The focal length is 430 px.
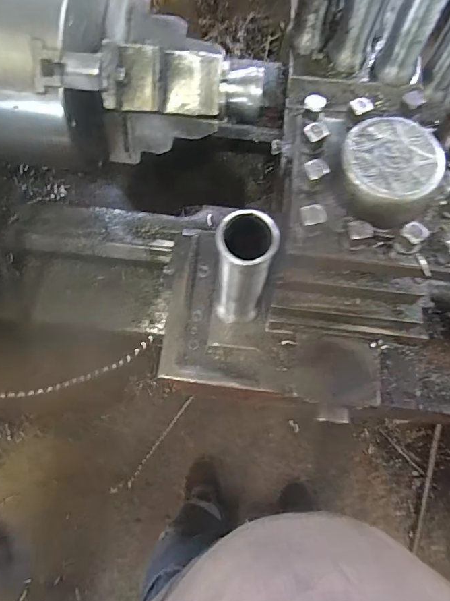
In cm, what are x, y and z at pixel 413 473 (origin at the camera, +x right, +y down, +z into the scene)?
(55.7, 50.6, 129.2)

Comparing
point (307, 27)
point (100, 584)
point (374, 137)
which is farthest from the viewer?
point (100, 584)

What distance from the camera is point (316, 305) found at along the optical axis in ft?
1.546

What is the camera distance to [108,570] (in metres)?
1.226

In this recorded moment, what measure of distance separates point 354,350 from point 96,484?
1.073m

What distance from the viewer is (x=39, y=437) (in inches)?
51.71

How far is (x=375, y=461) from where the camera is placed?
1.312 meters

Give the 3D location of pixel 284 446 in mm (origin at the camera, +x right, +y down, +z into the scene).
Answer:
(180, 438, 1319)

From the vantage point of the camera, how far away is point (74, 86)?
392 mm

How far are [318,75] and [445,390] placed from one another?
1.463 ft

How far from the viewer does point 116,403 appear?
1341mm

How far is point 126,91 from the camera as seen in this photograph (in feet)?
1.391

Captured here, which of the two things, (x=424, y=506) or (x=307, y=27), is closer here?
(x=307, y=27)

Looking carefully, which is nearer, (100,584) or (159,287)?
(159,287)

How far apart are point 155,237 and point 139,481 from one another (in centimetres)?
95.9

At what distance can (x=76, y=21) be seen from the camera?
0.410 m

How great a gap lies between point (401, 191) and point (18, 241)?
19.58 inches

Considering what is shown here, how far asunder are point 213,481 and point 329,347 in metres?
0.902

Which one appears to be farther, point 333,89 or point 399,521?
point 399,521

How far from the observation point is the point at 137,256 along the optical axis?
0.581 meters

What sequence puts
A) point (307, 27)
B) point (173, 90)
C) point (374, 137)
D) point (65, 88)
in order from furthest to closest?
point (307, 27) > point (173, 90) > point (65, 88) > point (374, 137)

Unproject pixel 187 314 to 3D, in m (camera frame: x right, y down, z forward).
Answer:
(-0.047, 0.017, 0.539)

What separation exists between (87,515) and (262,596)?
113.8 centimetres
